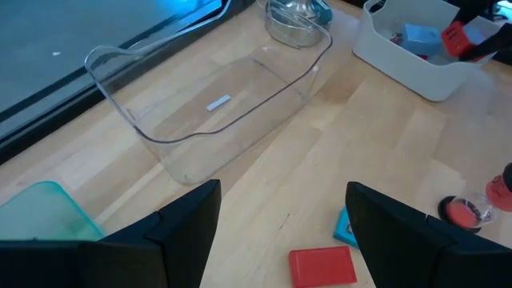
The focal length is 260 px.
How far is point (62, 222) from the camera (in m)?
0.275
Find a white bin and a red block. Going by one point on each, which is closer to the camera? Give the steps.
White bin: pixel (433, 77), depth ≈ 38.7 cm
Red block: pixel (321, 266), depth ≈ 25.4 cm
Depths: 25.4 < 38.7
Closer: red block
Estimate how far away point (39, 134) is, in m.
0.337
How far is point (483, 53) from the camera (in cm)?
35.1
